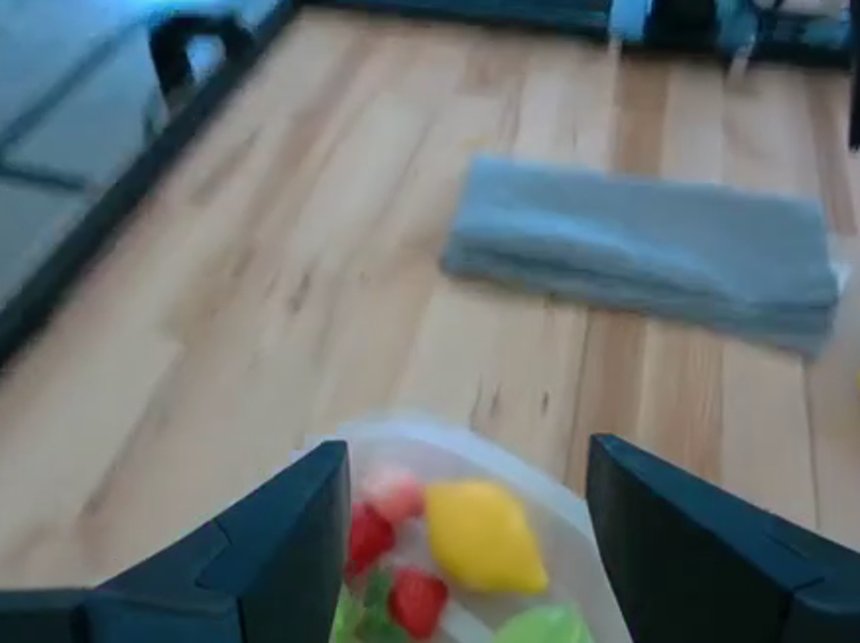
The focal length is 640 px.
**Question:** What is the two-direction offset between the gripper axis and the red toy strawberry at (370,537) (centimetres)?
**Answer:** Left 2.6 centimetres; down 11.5 centimetres

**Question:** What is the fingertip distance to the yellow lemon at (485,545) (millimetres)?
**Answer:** 165 millimetres

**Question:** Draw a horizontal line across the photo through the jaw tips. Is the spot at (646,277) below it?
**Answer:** No

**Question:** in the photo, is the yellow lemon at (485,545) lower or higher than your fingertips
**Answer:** Lower

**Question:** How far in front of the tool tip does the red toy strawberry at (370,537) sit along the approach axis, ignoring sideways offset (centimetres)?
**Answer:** 13.7 centimetres

